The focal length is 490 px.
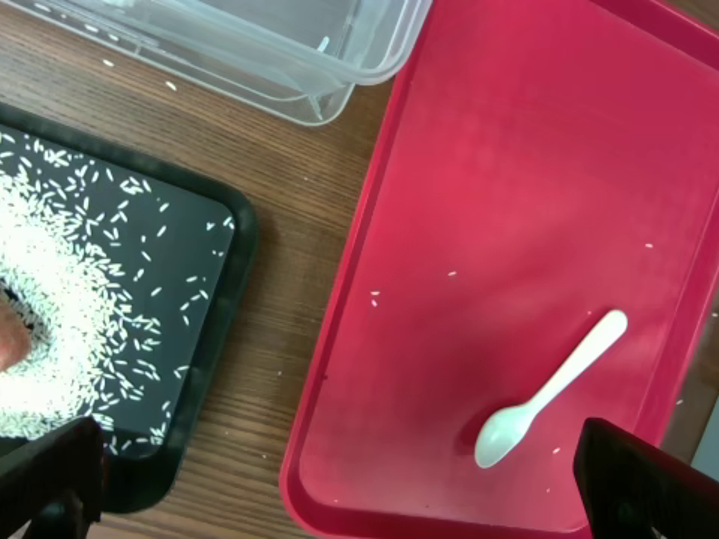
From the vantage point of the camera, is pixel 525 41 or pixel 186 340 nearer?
pixel 186 340

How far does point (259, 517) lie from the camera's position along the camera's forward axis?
323 mm

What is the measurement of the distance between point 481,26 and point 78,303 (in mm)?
298

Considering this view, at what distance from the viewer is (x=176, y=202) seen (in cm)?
27.6

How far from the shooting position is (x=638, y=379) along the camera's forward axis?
39.8 centimetres

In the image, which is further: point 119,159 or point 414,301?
point 414,301

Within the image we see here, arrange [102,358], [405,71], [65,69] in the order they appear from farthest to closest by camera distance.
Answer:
[405,71] > [102,358] > [65,69]

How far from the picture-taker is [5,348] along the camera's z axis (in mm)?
232

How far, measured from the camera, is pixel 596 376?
38.4cm

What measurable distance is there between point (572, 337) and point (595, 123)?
0.157 m

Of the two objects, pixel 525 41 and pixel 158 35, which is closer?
pixel 158 35

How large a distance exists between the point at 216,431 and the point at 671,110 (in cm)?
39.7

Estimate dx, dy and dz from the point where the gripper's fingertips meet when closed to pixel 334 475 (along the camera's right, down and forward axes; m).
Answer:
(-0.013, 0.107, 0.236)

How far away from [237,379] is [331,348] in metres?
0.063

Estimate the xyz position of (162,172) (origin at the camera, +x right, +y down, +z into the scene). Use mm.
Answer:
(-112, -55, 271)

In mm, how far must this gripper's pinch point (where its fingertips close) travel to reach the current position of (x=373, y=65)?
165

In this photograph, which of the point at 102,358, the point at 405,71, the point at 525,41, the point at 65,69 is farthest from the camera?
the point at 525,41

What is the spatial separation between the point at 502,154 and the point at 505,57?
0.063 meters

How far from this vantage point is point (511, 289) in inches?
13.73

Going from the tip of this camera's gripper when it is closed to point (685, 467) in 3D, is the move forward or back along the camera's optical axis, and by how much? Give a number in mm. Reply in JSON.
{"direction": "back", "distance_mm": 22}

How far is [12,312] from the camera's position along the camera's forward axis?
9.63 inches

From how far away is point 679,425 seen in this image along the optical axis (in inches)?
16.60

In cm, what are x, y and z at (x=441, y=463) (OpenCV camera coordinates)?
(5.9, 14.1, 35.4)

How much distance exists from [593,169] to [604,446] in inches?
12.31

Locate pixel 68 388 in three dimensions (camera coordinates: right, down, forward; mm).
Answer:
(-168, 69, 273)

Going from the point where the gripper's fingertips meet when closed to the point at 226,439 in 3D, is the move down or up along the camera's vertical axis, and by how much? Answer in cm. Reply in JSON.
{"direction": "down", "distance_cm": 7.5}

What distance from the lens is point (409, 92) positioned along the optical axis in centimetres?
30.7
